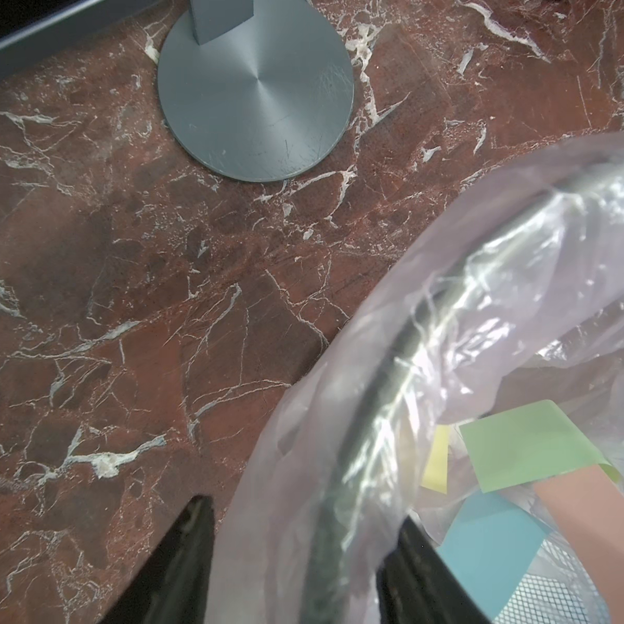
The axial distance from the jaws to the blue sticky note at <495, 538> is 8 centimeters.
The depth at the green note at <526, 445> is 20 centimeters.
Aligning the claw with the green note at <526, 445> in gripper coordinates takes 14 centimeters right and 7 centimeters down.
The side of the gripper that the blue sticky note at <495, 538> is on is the right.
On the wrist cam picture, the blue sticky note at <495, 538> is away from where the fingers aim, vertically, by 15 centimeters down.
